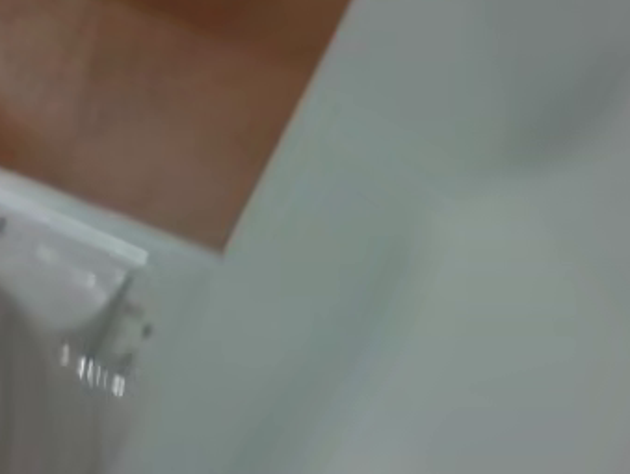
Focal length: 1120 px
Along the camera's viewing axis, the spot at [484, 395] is 24.0 cm out.
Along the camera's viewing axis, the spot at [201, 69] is 93.2 cm out.
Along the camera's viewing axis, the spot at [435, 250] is 25.2 cm out.
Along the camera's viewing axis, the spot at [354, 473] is 23.7 cm out.
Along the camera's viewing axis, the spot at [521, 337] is 24.4 cm out.
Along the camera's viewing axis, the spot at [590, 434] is 23.5 cm out.
